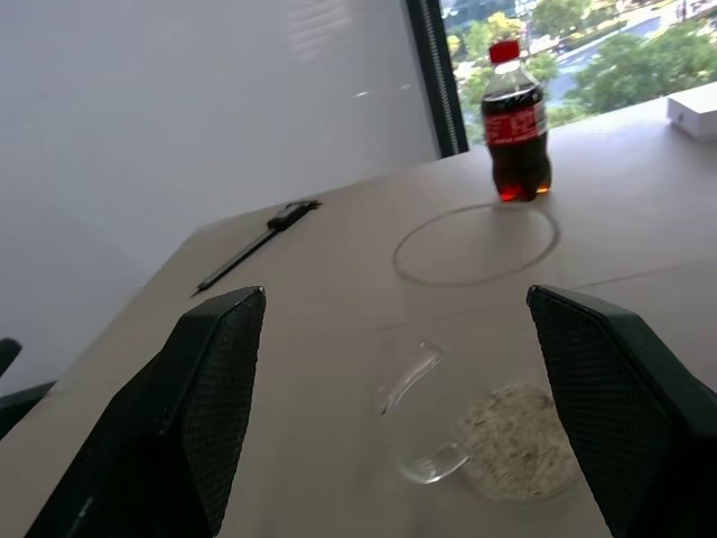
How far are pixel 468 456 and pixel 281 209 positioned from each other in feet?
1.737

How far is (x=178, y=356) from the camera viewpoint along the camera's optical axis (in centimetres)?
6.6

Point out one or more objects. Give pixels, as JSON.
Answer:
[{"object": "mug", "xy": [448, 371]}]

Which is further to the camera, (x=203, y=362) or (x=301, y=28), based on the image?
(x=301, y=28)

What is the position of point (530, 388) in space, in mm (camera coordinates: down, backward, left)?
(62, -234, -88)

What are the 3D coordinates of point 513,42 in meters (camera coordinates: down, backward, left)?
(-0.218, -0.421, -0.144)

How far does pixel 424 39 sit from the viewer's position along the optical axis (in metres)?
1.028

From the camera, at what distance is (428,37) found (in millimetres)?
1025

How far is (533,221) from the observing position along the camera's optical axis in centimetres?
41.4

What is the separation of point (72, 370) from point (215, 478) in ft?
1.506

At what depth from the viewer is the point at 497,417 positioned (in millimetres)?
225

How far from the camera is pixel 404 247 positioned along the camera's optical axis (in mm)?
446

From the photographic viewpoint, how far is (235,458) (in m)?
0.078

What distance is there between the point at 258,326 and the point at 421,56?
3.598ft

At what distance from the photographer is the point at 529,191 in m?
0.454

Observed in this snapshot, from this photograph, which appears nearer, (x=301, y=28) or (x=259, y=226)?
(x=259, y=226)

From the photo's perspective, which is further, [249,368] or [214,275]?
[214,275]

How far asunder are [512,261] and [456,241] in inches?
2.82
